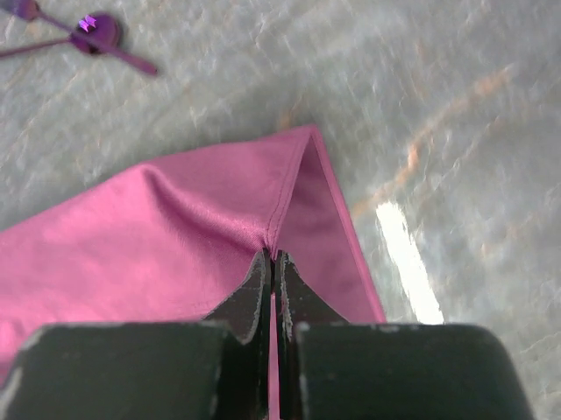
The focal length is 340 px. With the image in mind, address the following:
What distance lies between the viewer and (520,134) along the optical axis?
265mm

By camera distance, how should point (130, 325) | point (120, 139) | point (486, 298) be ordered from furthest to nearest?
point (120, 139)
point (486, 298)
point (130, 325)

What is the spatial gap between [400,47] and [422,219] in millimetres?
142

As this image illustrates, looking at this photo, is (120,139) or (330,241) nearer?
(330,241)

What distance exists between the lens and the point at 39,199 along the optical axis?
36.9 cm

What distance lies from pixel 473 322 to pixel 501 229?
0.081m

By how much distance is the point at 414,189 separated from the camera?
0.286 metres

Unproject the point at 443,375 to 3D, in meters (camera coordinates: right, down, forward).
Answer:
(0.015, 0.015, 0.031)

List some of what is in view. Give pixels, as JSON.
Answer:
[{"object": "napkin", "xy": [150, 237]}]

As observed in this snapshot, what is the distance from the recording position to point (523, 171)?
0.876 ft

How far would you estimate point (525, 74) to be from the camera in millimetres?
261

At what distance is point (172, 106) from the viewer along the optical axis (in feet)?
1.068

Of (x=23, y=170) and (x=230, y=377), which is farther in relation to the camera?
(x=23, y=170)

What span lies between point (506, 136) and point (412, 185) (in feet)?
0.260

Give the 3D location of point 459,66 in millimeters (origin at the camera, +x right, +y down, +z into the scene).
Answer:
(144, -115, 269)

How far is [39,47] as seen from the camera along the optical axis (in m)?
0.351

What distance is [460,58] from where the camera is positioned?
269mm

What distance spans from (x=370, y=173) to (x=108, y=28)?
0.926ft
